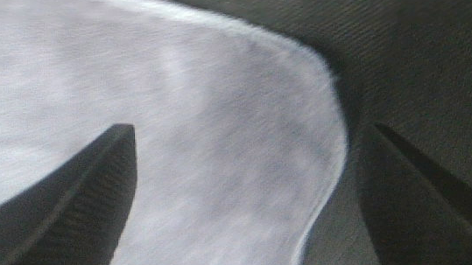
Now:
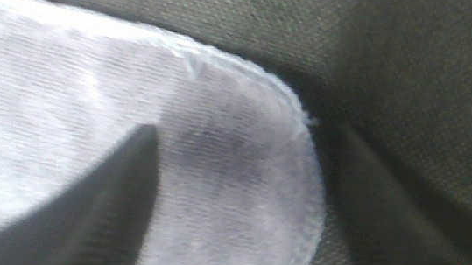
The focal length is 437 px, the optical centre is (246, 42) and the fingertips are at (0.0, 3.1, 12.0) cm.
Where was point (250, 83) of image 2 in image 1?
[287, 56]
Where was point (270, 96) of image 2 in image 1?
[302, 64]
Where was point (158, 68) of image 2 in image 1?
[217, 45]
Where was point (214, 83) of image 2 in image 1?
[260, 57]
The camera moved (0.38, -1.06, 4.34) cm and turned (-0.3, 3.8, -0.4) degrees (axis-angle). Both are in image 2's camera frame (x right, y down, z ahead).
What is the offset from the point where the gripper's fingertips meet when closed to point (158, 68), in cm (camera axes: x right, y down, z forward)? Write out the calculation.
Match in image 1: (217, 45)
Lens distortion: small
Without the rotation = (217, 45) rotated by (0.3, -3.8, 0.4) degrees = (188, 42)
Disparity in x = 188 - 158 = 30 px
Pixels from centre = 188 - 246 = -58 px
Depth = (focal length × move right - pixels from centre × move ahead) / disparity = (437 × 0.38 - (-58) × 4.34) / 30 = (166.06 - (-251.72)) / 30 = 417.78 / 30 = 13.9 cm
Right of the camera = (x - centre x) × depth / focal length = (158 - 246) × 13.9 / 437 = -2.8 cm
Down from the camera = (y - centre y) × depth / focal length = (68 - 42) × 13.9 / 437 = 0.8 cm
From the fingertips = (right, down, depth) - fingertips = (-2.8, 0.8, 13.9) - (0.0, 3.1, 12.0) = (-2.8, -2.3, 1.9) cm
Is that point where the fingertips would close? no
